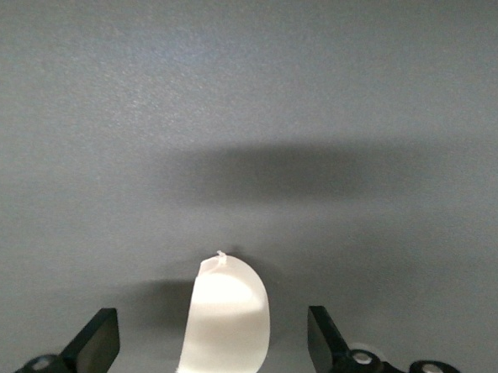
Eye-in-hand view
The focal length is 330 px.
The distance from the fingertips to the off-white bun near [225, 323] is 0.01 m.
